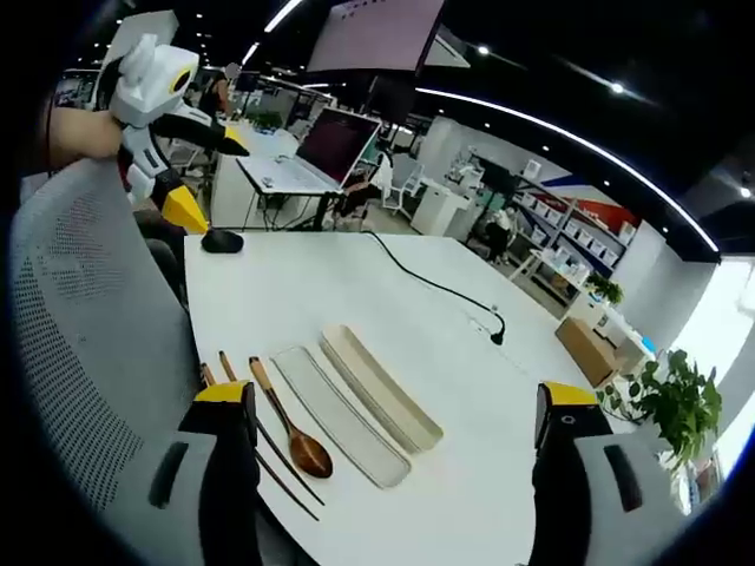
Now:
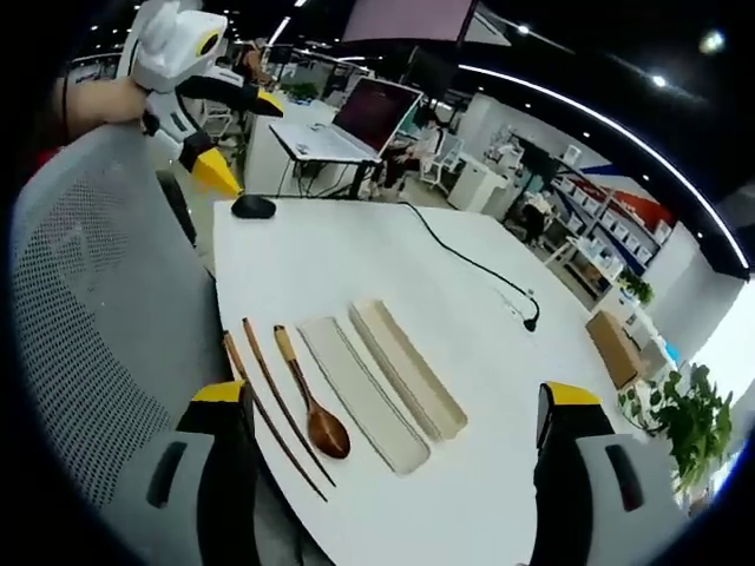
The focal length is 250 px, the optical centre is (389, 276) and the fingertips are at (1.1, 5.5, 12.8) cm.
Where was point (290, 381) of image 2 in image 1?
[268, 409]
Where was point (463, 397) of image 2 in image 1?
[436, 413]
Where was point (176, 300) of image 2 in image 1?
[153, 336]
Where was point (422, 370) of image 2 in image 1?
[394, 391]
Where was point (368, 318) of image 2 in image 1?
[337, 345]
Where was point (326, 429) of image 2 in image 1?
[308, 452]
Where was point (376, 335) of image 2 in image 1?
[346, 360]
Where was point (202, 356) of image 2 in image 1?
[180, 391]
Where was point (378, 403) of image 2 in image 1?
[354, 424]
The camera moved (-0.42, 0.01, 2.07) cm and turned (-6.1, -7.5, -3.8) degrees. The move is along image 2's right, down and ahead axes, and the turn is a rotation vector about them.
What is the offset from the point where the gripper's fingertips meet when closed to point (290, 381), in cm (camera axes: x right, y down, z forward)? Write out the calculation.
Match in image 1: (268, 409)
Lens distortion: too large to triangulate
Depth ≈ 26.0 cm
Right of the camera ≈ -11.8 cm
Down from the camera ≈ 12.5 cm
From the fingertips = (right, down, depth) − fingertips = (-11.8, 12.5, 26.0) − (1.1, 5.5, 12.8) = (-12.9, 7.0, 13.2) cm
Between the fingers? no
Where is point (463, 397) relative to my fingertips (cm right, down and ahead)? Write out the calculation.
Match in image 1: (436, 413)
Lens distortion: too large to triangulate
Depth ≈ 33.3 cm
Right of the camera ≈ 11.0 cm
Down from the camera ≈ 18.3 cm
From the fingertips = (right, down, depth) − fingertips = (11.0, 18.3, 33.3) − (1.1, 5.5, 12.8) = (9.9, 12.8, 20.5) cm
Between the fingers? no
